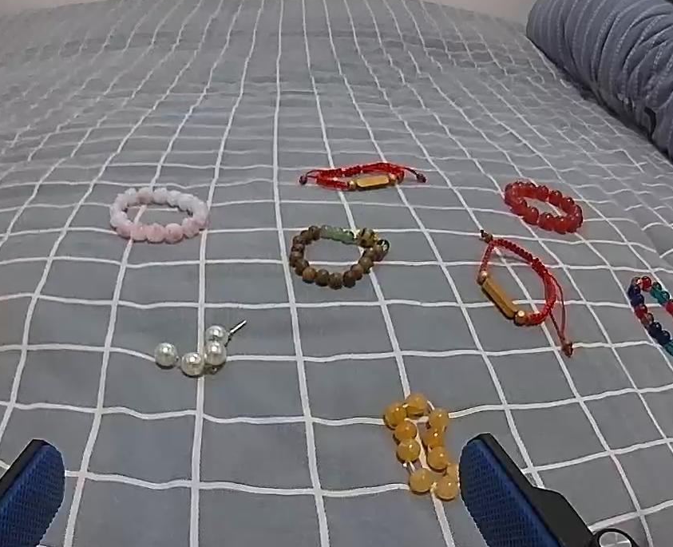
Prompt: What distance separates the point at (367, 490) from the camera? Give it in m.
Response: 0.187 meters from the camera.

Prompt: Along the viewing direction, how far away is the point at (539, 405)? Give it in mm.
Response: 232 millimeters or so.

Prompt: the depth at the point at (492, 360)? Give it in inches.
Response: Approximately 10.0 inches.

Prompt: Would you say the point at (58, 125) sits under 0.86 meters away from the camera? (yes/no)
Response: Yes.

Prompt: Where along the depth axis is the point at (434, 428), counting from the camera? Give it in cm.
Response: Roughly 21.4 centimeters.

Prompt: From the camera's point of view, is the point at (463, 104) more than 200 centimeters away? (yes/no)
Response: No.

